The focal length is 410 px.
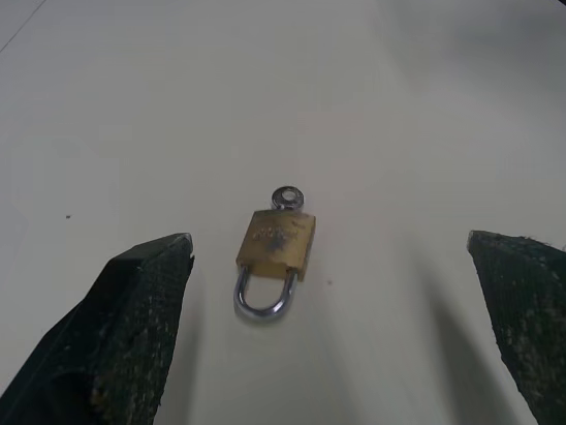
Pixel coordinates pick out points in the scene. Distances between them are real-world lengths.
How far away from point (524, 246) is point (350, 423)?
0.204ft

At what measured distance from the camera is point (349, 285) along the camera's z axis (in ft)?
0.431

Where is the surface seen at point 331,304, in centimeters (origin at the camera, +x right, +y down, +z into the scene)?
(1.5, 2.9, 12.8)

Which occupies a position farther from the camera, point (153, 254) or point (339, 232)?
point (339, 232)

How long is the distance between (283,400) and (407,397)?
0.033 meters

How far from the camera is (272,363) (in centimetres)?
11.9

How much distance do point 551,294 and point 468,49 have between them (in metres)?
0.185

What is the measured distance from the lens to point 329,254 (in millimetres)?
141

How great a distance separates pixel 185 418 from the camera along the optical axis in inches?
4.41

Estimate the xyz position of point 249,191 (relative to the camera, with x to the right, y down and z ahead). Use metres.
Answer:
(-0.013, -0.008, 0.166)

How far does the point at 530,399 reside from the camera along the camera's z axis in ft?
0.247

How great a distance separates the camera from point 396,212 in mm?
148

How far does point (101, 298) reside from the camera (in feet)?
0.225

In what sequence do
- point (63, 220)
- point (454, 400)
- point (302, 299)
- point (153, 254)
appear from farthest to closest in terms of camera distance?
point (63, 220), point (302, 299), point (454, 400), point (153, 254)

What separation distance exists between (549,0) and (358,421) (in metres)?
0.269

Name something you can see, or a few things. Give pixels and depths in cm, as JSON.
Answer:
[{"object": "key", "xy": [288, 198], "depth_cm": 16.0}]

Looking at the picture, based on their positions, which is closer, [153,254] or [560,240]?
[153,254]

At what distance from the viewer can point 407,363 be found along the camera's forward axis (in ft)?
0.368
